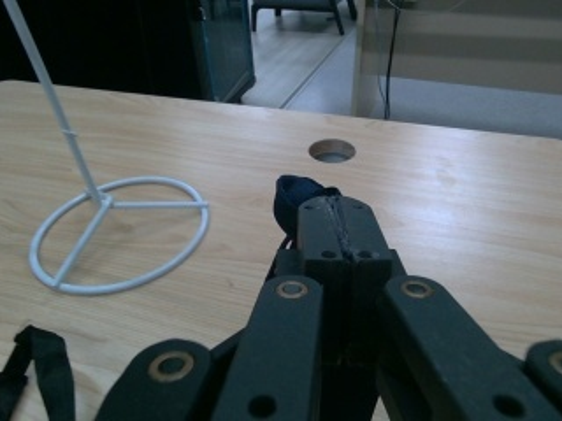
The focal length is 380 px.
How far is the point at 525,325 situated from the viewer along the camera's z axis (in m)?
0.229

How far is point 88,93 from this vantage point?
21.81 inches

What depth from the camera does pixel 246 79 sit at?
2.020 meters

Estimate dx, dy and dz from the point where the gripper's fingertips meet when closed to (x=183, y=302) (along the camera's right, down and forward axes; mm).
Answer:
(-79, 55, 147)

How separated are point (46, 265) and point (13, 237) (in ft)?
0.179

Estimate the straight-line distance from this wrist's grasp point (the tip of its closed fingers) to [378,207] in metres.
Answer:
0.223

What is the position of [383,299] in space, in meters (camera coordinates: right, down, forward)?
(0.020, 0.017, 0.073)

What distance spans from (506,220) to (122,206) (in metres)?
0.318

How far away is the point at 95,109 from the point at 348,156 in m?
0.341

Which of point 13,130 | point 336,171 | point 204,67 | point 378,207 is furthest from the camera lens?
point 204,67

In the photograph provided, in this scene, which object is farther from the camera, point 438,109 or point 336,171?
point 438,109

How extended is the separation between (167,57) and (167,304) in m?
1.356

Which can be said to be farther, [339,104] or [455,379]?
[339,104]

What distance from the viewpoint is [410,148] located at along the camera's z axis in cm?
39.8

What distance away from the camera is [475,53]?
4.163 feet

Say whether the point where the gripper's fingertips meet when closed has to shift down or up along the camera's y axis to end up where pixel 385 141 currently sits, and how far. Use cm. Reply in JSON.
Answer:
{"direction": "up", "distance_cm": 8.2}

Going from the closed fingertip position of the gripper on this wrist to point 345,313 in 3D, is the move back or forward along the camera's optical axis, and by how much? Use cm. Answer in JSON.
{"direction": "back", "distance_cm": 2.8}

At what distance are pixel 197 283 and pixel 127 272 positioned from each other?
0.054 m

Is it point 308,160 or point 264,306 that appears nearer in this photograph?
point 264,306

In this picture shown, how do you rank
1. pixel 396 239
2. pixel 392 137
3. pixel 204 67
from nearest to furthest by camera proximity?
pixel 396 239, pixel 392 137, pixel 204 67

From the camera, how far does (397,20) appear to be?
1.268 meters

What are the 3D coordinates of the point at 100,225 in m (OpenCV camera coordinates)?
(-0.149, 0.012, 0.325)

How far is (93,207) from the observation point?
1.127 feet

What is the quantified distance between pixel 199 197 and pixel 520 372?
30.9 centimetres

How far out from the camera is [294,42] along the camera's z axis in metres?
2.874

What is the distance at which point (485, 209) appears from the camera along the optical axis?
31.6 cm

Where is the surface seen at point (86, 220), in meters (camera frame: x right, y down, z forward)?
(-0.164, 0.008, 0.331)
